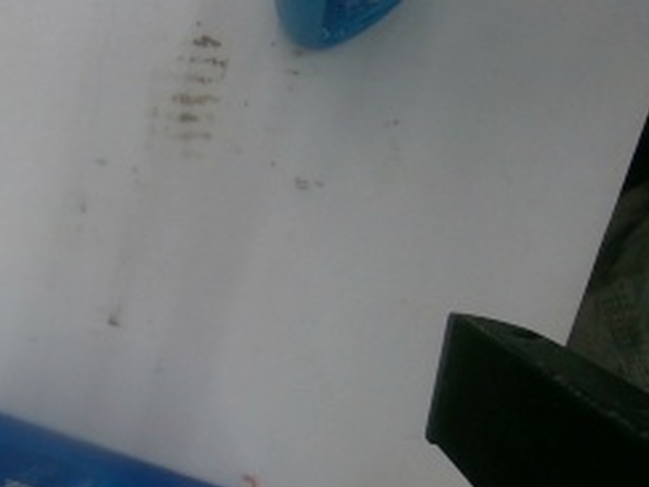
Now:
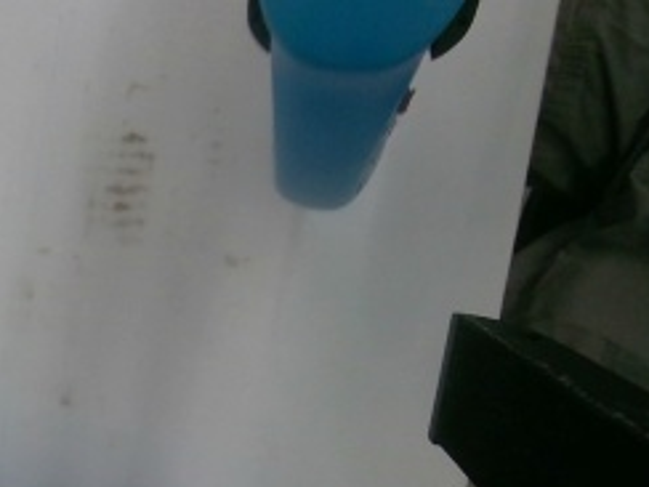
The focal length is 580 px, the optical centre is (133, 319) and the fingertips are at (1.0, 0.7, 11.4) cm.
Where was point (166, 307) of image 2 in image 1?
[227, 228]
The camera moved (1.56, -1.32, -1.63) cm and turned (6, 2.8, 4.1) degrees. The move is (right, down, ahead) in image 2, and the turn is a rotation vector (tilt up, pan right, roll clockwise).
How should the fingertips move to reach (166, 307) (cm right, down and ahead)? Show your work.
In image 1: (227, 228)
Lens distortion: small
Without the rotation = (227, 228) rotated by (-6, -2.8, -4.1) degrees = (193, 284)
Shift in x = 193 - 166 = 27 px
Pixels from centre = 193 - 133 = 60 px
Depth = (focal length * move right - pixels from centre * move ahead) / shift = (580 * 1.56 - 60 * (-1.63)) / 27 = (904.8 - (-97.8)) / 27 = 1002.6 / 27 = 37.1 cm
Right of the camera = (x - centre x) * depth / focal length = (166 - 133) * 37.1 / 580 = 2.1 cm
Down from the camera = (y - centre y) * depth / focal length = (307 - 319) * 37.1 / 580 = -0.8 cm
Offset = (right, down, depth) - fingertips = (2.1, -0.8, 37.1) - (1.0, 0.7, 11.4) = (1.1, -1.5, 25.7) cm
Between the fingers? no
